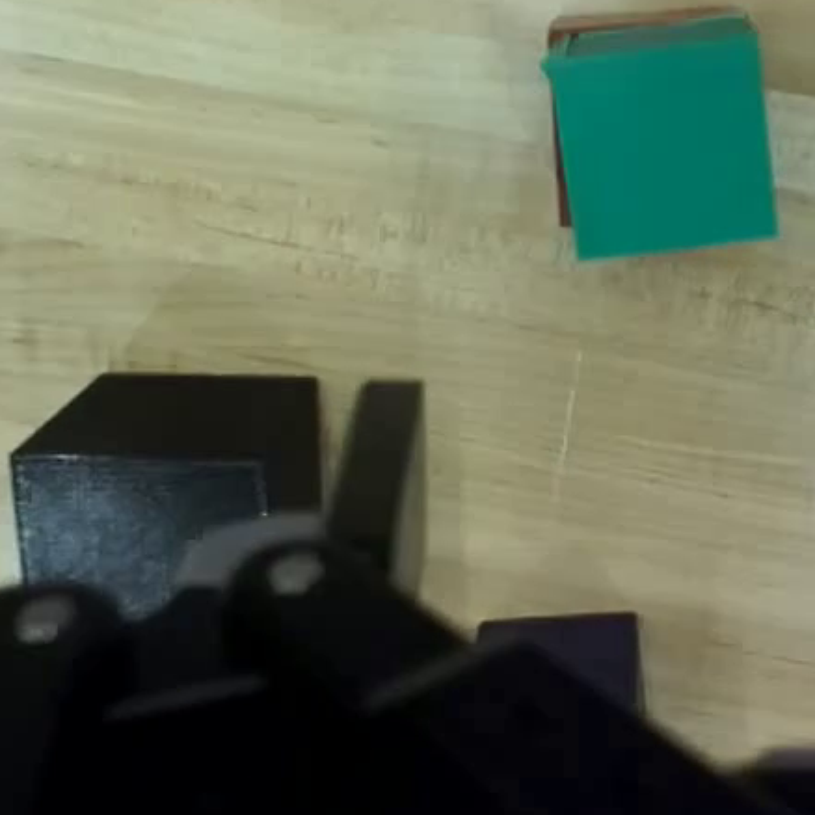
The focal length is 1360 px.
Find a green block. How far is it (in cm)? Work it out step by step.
Location: (661, 84)
Endpoints: (647, 29), (674, 249)
Apparent span = sqrt((674 - 647)^2 + (249 - 29)^2) = 222 px
Actual span ≈ 5.3 cm
Depth = focal length * actual span / apparent span = 1360 * 5.3 / 222 = 32.5 cm
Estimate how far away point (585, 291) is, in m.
0.40
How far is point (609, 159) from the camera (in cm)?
32.1
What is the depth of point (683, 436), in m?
0.41
